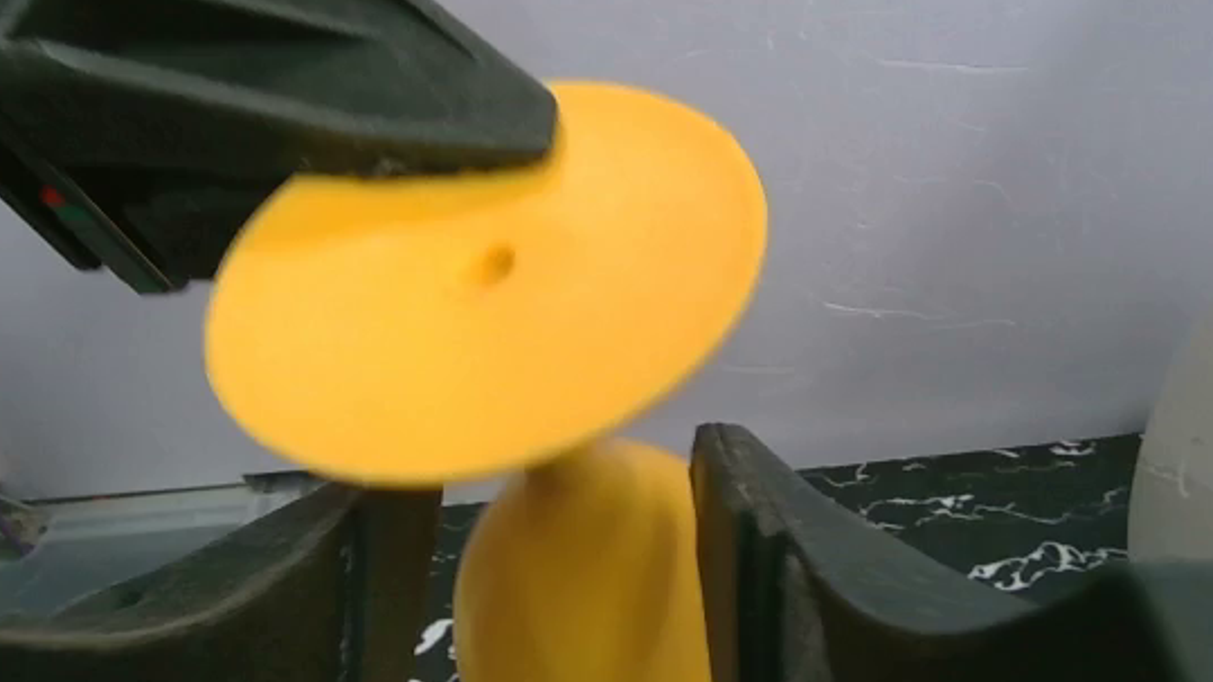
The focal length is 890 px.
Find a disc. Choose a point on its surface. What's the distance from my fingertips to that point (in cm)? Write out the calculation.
Where the fingertips would meet: at (567, 436), depth ≈ 14.9 cm
Disc: at (412, 329), depth ≈ 10.9 cm
Forward = object depth - fingertip depth = 10.9 - 14.9 = -4.0 cm
Right of the fingertips ≈ -1.7 cm
Down from the fingertips ≈ -1.8 cm
Straight-line distance = sqrt(forward^2 + right^2 + down^2) = sqrt((-4.0)^2 + (-1.7)^2 + (-1.8)^2) = 4.7 cm
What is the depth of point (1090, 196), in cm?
62.9
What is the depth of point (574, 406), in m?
0.097
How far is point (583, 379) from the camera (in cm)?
9.9
